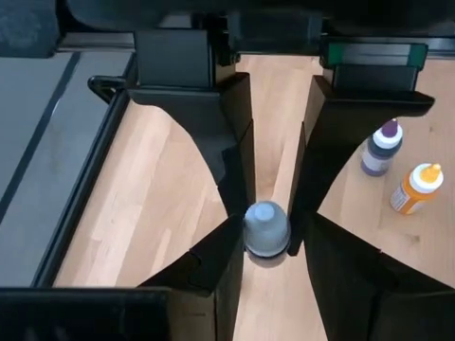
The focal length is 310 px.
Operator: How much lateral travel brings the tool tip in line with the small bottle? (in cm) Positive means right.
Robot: -0.4
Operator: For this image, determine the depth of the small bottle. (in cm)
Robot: 10.3
